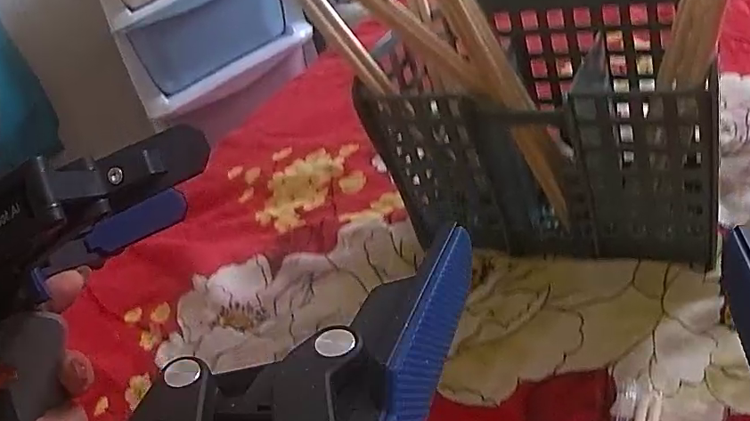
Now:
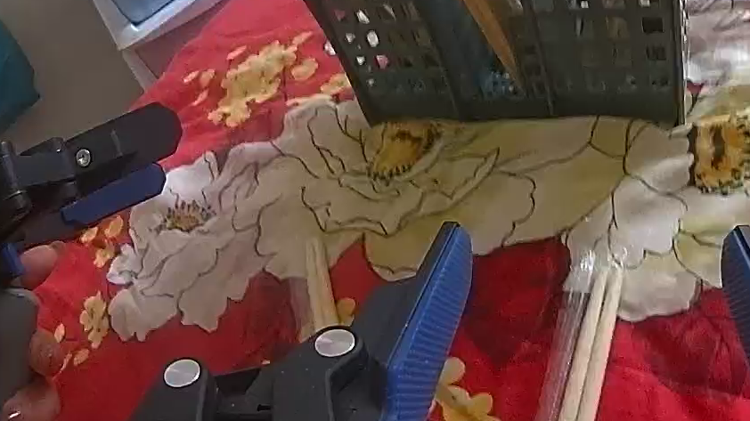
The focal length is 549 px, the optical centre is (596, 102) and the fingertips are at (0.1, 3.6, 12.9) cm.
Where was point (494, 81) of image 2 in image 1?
[541, 216]
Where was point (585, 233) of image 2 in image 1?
[629, 366]
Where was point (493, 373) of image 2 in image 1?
out of view
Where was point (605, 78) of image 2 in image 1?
[646, 225]
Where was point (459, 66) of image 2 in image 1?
[513, 207]
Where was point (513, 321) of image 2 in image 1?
out of view
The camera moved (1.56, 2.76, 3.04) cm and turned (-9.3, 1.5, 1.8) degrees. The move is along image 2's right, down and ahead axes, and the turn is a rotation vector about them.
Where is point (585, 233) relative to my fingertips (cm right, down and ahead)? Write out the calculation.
In image 1: (629, 366)
Lens distortion: too large to triangulate
Depth ≈ 20.4 cm
Right of the camera = (x - centre x) × depth / focal length = (585 - 596) × 20.4 / 549 = -0.4 cm
Down from the camera = (y - centre y) × depth / focal length = (233 - 102) × 20.4 / 549 = 4.9 cm
From the fingertips = (right, down, depth) - fingertips = (-0.4, 4.9, 20.4) - (0.1, 3.6, 12.9) = (-0.5, 1.3, 7.5) cm
Between the fingers? no
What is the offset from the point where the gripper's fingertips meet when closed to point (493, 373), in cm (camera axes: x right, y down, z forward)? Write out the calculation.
In image 1: out of view, so can't triangulate
Depth ≈ 16.8 cm
Right of the camera ≈ -3.5 cm
Down from the camera ≈ 9.2 cm
From the fingertips = (right, down, depth) - fingertips = (-3.5, 9.2, 16.8) - (0.1, 3.6, 12.9) = (-3.6, 5.6, 3.9) cm
Between the fingers? no
